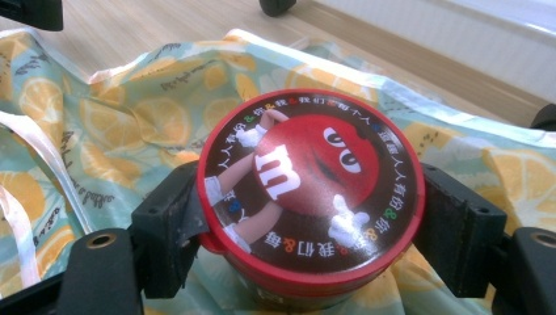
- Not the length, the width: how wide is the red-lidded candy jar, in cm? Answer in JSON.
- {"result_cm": 6.0}
